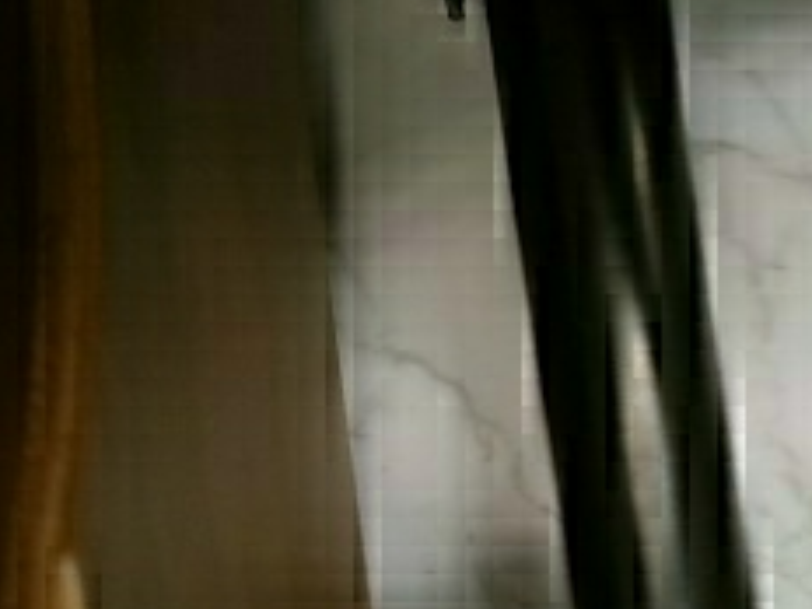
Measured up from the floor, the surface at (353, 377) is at 0.000 m.
